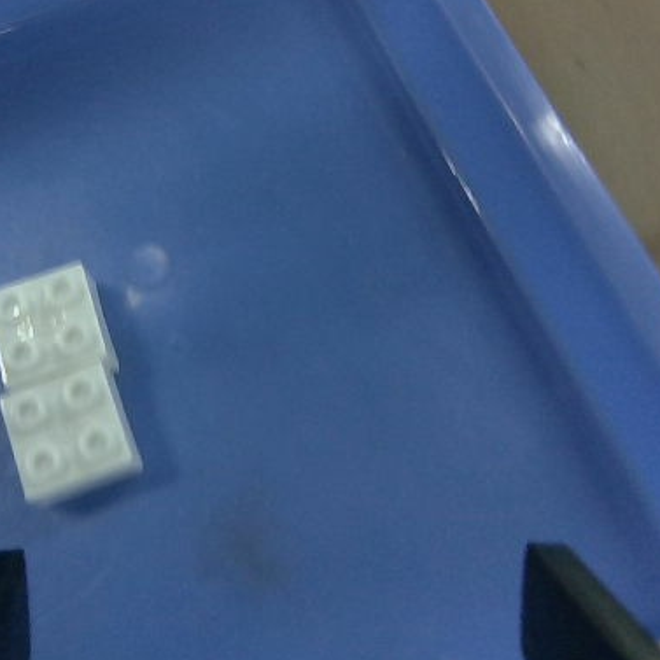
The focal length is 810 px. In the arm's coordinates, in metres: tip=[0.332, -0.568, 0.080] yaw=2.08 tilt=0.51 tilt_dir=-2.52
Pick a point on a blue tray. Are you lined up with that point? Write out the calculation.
Blue tray: at (224, 81)
Spot straight below the gripper: (273, 579)
Offset right in the picture ≈ -0.008 m
Offset up in the picture ≈ 0.170 m
Picture right, in the arm's axes = (cos(yaw), sin(yaw)) = (cos(2.08), sin(2.08)) = (-0.487, 0.873)
Picture up, in the arm's axes = (-sin(yaw), cos(yaw)) = (-0.873, -0.487)
Move = offset right × picture right + offset up × picture up = -0.008 × (-0.487, 0.873) + 0.170 × (-0.873, -0.487) = (-0.145, -0.090) m
Target = tip + move = (0.332, -0.568) + (-0.145, -0.090) = (0.187, -0.658) m
Distance to move = √((-0.145)² + (-0.090)²) = 0.171 m
Lined up (within 0.02 m)? 0.171 ≥ 0.02, so no
